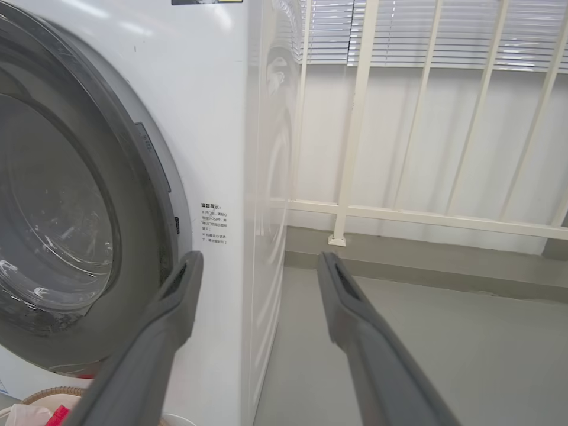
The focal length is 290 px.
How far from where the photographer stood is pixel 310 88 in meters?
1.110

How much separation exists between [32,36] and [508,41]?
1.290 m

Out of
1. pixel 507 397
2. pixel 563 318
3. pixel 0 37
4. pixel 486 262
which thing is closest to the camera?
pixel 0 37

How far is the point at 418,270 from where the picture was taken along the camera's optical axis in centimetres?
115.5

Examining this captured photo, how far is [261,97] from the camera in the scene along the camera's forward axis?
326 mm

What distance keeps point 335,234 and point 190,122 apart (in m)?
1.006

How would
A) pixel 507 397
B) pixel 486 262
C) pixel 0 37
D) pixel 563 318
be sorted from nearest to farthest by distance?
pixel 0 37 < pixel 507 397 < pixel 563 318 < pixel 486 262

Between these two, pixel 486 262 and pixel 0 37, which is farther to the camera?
pixel 486 262

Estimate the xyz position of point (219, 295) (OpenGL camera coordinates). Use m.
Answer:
(-0.083, -0.106, -0.366)

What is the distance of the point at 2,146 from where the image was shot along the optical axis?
1.248 feet

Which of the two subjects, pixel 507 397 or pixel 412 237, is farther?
pixel 412 237

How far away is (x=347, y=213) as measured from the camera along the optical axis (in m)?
1.199

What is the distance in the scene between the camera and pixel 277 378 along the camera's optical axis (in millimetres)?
700

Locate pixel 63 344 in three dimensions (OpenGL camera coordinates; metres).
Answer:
(-0.328, -0.196, -0.389)

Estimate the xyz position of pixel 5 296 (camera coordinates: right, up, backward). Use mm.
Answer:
(-450, -137, -408)

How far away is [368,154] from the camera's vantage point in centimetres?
120.3

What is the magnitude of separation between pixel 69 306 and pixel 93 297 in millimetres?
58

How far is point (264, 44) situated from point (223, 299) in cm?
30.2

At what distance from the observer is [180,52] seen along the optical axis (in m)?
0.271

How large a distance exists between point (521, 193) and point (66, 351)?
57.66 inches

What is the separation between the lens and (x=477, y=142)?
1.141 meters

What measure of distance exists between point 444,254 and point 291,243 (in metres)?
0.636

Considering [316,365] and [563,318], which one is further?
[563,318]
